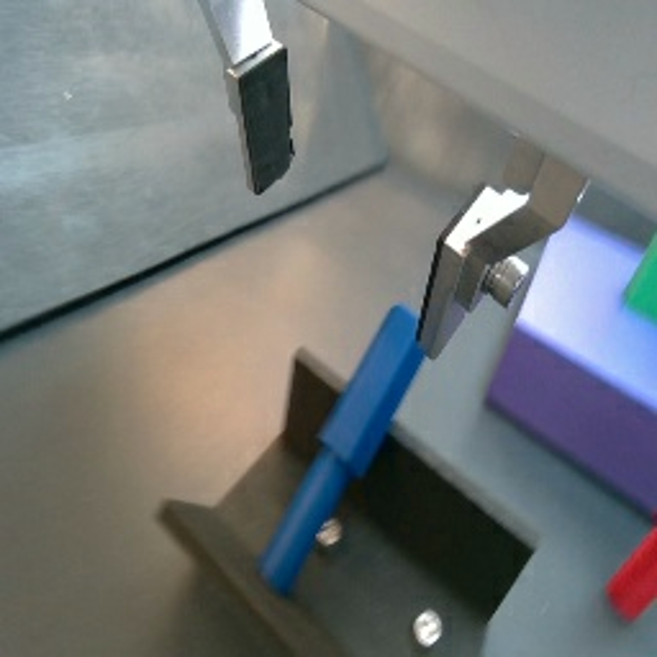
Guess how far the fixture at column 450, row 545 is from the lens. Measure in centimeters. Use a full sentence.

Along the camera's viewing axis, the fixture at column 450, row 545 is 17.5 centimeters out.

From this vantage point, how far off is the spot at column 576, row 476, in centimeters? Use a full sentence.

The spot at column 576, row 476 appears at a camera distance of 25.6 centimeters.

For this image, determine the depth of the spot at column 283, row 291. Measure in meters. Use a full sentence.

Looking through the camera, the spot at column 283, row 291 is about 0.322 meters away.

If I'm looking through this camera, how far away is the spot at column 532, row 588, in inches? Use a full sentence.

The distance from the camera to the spot at column 532, row 588 is 7.8 inches.

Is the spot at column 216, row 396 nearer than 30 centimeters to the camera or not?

Yep.

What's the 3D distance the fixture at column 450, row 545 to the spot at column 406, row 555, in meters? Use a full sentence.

From the fixture at column 450, row 545 to the spot at column 406, row 555 it is 0.023 meters.

